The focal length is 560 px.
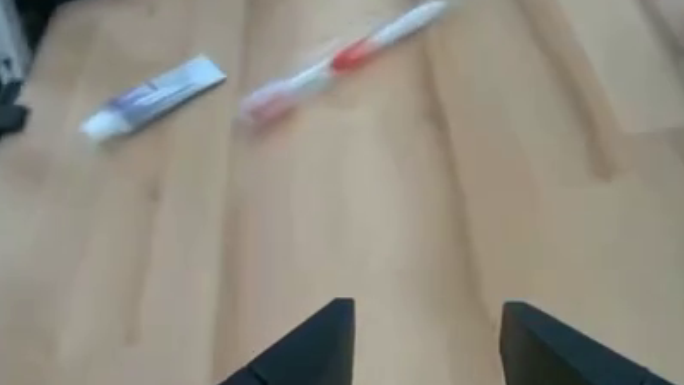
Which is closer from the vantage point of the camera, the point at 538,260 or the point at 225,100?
the point at 538,260

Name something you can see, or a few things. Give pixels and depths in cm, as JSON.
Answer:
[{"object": "toothbrush", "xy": [341, 59], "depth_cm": 38.3}]

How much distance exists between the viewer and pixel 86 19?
1.736 ft

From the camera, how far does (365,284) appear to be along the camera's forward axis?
0.282 meters

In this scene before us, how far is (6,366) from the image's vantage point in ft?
1.026

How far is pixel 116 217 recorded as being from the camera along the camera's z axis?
0.361m

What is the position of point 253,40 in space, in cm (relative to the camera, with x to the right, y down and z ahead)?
(-6.6, -11.6, 44.0)

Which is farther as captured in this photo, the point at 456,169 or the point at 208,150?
the point at 208,150

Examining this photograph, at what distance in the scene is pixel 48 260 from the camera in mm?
354

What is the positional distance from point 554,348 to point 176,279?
27.0cm

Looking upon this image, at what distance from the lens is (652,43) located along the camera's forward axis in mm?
328

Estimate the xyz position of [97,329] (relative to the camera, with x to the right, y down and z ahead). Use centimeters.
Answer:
(-13.3, 7.5, 31.1)

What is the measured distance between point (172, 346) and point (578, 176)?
22.9 cm

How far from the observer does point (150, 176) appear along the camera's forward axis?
376mm

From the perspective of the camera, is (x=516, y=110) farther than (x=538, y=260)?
Yes

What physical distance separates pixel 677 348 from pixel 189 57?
15.12 inches

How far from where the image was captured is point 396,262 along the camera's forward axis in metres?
0.285

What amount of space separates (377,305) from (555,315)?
0.278 ft
